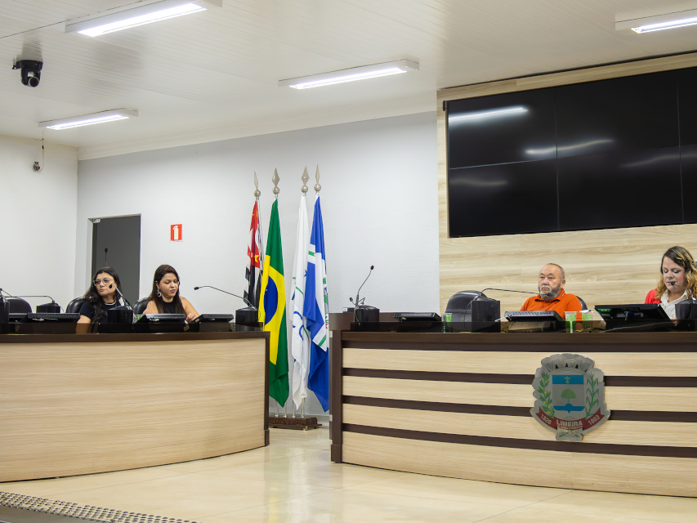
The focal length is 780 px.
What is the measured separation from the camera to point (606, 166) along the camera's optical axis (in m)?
6.10

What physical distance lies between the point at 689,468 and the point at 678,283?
1.24 meters

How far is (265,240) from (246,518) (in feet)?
15.6

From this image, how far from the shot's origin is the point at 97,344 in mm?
4791

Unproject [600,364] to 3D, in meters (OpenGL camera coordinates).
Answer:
(1.29, -0.53, -3.92)

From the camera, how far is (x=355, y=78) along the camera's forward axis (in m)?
6.60

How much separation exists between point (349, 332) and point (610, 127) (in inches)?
112

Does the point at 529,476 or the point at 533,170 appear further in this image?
the point at 533,170

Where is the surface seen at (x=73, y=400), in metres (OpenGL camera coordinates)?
(-1.61, -0.82, -4.68)

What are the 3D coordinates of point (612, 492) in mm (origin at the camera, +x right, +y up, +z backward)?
(1334, -1168, -3855)

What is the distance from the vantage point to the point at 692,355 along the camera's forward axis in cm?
372

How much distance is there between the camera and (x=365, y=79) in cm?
673

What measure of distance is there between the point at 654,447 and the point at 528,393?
688mm

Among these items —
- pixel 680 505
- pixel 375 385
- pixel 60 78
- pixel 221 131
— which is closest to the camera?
pixel 680 505

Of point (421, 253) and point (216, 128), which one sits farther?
point (216, 128)

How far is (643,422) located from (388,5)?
3043mm

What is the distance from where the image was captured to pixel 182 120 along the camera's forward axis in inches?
327

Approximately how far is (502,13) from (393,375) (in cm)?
253

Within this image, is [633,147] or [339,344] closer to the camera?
[339,344]

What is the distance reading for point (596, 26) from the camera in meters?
5.37

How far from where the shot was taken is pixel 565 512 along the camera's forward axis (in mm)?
3519

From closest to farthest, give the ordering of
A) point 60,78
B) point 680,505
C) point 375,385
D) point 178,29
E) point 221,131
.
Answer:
1. point 680,505
2. point 375,385
3. point 178,29
4. point 60,78
5. point 221,131

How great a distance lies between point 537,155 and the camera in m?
6.41
